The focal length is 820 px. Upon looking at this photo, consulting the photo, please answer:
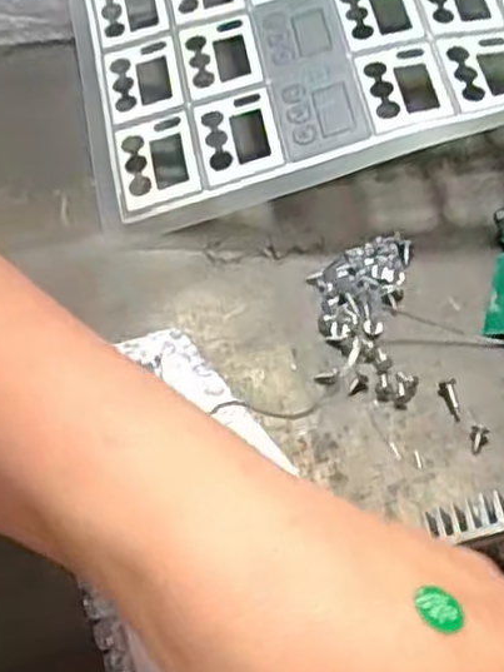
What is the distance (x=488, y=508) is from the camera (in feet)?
0.691

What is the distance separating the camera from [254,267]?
31.8 centimetres

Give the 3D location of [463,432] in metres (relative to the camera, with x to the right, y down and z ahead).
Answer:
(0.073, 0.033, 0.276)

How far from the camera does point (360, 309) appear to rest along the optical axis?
0.303m

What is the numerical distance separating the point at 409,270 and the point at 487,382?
0.055 m

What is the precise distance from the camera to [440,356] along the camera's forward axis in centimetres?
29.4

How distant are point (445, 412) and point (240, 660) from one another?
0.555 feet

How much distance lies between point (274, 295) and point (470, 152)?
0.114 metres

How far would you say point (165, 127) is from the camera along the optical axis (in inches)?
13.20

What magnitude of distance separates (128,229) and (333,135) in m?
0.083

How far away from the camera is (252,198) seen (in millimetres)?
311

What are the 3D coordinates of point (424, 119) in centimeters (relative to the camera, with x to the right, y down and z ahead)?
(6.3, -7.7, 30.5)

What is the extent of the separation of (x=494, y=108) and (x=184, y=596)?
9.36 inches

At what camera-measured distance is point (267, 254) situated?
0.321m

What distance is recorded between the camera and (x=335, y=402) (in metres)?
0.285

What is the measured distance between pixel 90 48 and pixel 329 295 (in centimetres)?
15.7

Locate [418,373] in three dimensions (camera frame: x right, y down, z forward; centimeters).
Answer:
(6.0, 1.4, 28.9)

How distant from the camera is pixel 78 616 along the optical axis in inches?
9.23
